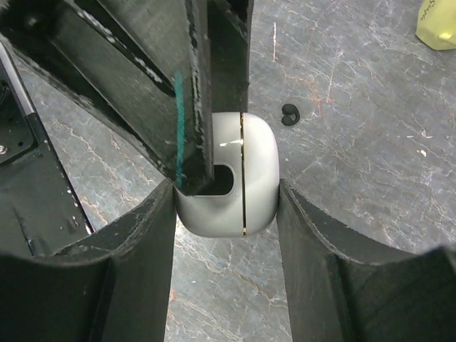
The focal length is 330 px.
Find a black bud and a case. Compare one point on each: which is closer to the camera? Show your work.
Black bud: pixel (288, 116), depth ~ 38.4 cm
Case: pixel (251, 183), depth ~ 12.8 cm
Compare the depths: 12.8 < 38.4
Answer: case
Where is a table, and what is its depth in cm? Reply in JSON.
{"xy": [368, 42], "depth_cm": 43.6}
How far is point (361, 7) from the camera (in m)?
0.463
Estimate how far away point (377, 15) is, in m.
0.455
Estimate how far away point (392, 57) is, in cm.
42.3
